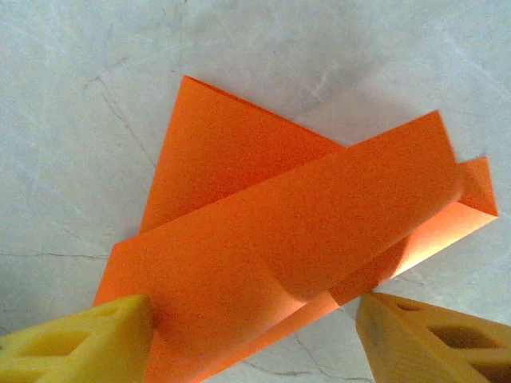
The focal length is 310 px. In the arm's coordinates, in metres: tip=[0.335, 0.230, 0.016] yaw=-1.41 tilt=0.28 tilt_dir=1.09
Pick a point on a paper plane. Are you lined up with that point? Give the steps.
Paper plane: pixel (263, 240)
Going straight down, the gripper lands at: (256, 310)
Offset right in the picture ≈ 0.003 m
Offset up in the picture ≈ 0.027 m
Picture right, in the arm's axes = (cos(yaw), sin(yaw)) = (cos(-1.41), sin(-1.41)) = (0.160, -0.987)
Picture up, in the arm's axes = (-sin(yaw), cos(yaw)) = (0.987, 0.160)
Move = offset right * picture right + offset up * picture up = 0.003 * (0.160, -0.987) + 0.027 * (0.987, 0.160) = (0.027, 0.001) m
Goal = tip + move = (0.335, 0.230) + (0.027, 0.001) = (0.362, 0.231) m
Length of the move = sqrt(0.027^2 + 0.001^2) = 0.027 m
Lined up (within 0.02 m)? 0.027 >= 0.02, so no
